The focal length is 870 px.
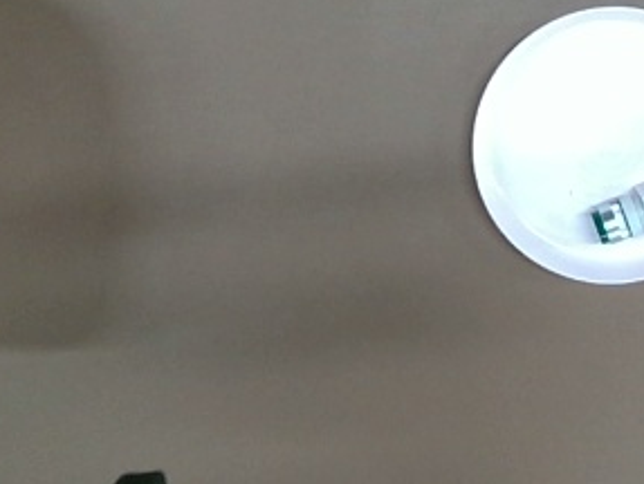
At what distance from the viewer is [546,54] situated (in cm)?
55.5

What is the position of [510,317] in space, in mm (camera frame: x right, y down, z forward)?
(133, 53, 606)

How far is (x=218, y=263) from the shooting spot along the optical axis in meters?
0.640

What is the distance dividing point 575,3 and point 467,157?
0.127 meters

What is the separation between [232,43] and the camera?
23.68 inches

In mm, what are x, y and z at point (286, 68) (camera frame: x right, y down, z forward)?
(-23, -119, 598)

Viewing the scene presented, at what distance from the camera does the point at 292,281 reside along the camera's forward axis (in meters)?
0.632

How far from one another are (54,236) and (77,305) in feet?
0.173

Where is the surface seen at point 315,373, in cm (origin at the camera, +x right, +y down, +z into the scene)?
(-0.2, 9.3, 64.5)

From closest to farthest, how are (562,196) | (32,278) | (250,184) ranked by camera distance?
(562,196) → (250,184) → (32,278)

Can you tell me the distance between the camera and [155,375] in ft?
2.199

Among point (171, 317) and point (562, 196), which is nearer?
point (562, 196)

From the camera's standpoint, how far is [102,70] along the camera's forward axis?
62.5 cm

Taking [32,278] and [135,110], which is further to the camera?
[32,278]

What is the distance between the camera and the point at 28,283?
0.673 meters

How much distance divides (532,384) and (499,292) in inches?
2.84

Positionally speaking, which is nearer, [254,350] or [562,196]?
[562,196]

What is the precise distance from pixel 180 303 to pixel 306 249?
0.329ft

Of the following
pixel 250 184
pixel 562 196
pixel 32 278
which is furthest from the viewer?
pixel 32 278

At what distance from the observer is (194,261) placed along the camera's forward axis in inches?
25.34

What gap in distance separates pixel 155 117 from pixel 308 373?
21.0 centimetres

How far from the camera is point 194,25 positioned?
1.982 feet

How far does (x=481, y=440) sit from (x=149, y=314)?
0.255 meters
